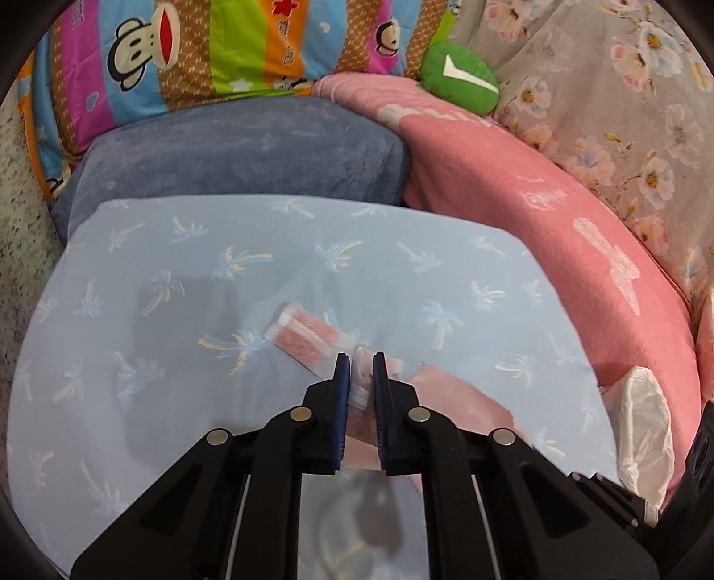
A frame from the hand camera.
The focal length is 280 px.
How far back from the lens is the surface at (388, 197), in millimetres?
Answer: 651 mm
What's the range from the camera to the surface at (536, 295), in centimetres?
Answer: 30.5 cm
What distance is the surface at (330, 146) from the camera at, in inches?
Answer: 18.7 in
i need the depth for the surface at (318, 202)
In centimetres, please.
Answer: 30.8 cm
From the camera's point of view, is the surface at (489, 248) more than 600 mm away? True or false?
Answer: false
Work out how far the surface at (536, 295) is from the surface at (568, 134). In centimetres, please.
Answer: 88.0 cm
